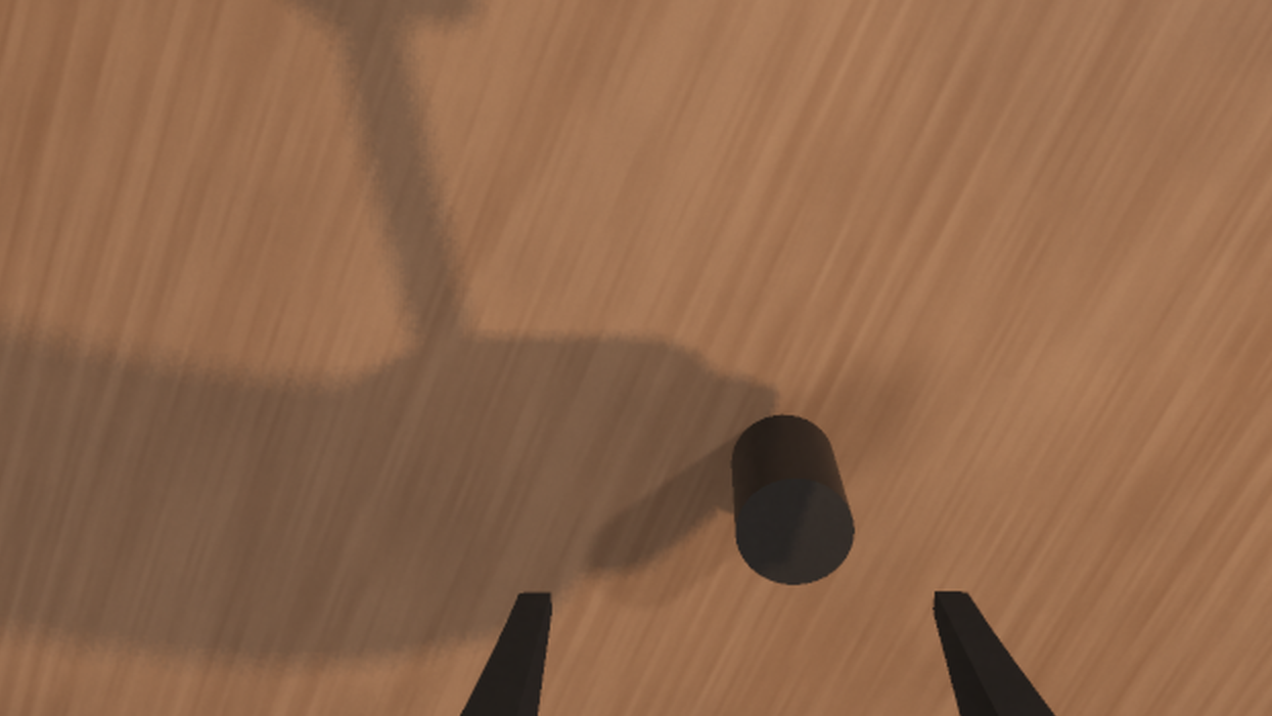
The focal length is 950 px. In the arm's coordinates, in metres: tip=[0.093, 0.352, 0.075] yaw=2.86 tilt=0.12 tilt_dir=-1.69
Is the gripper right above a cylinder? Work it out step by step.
Cylinder: at (790, 502)
Going straight down, the gripper lands at: (728, 378)
Offset right in the image ≈ 0.015 m
Offset up in the image ≈ -0.017 m
Image right, in the arm's axes = (cos(yaw), sin(yaw)) = (cos(2.86), sin(2.86)) = (-0.961, 0.278)
Image up, in the arm's axes = (-sin(yaw), cos(yaw)) = (-0.278, -0.961)
Move = offset right * image right + offset up * image up = 0.015 * (-0.961, 0.278) + (-0.017) * (-0.278, -0.961) = (-0.010, 0.021) m
Target = tip + move = (0.093, 0.352) + (-0.010, 0.021) = (0.083, 0.373) m
Length of the move = sqrt((-0.010)^2 + 0.021^2) = 0.023 m
Lined up (within 0.02 m)? 0.023 >= 0.02, so no
